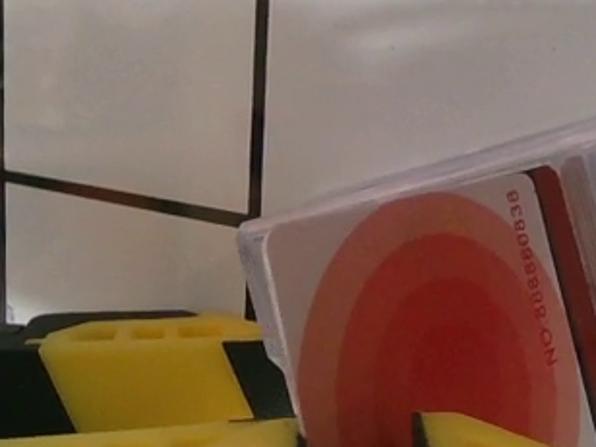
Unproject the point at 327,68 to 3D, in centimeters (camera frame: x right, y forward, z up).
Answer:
(0.7, 17.2, 3.5)

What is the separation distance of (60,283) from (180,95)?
0.075m

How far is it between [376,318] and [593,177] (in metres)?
0.058

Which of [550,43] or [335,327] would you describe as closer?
[335,327]

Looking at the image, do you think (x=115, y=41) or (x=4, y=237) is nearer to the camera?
(x=115, y=41)

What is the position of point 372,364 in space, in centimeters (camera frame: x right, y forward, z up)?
(0.9, 9.6, -1.7)

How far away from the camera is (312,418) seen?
0.093m

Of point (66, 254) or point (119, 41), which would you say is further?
point (66, 254)

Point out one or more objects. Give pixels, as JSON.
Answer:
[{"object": "dark red card", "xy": [579, 285]}]

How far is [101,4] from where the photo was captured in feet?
0.688

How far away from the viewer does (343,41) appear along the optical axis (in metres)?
0.169

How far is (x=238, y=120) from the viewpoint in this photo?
0.189 m

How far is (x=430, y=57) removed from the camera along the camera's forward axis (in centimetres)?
15.8

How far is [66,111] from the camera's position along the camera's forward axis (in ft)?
0.735

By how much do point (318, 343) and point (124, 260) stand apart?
0.442ft

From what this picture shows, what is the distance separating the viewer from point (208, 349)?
0.559 feet

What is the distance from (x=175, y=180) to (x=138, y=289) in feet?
0.114

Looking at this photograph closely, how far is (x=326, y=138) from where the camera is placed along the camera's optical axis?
0.175 metres
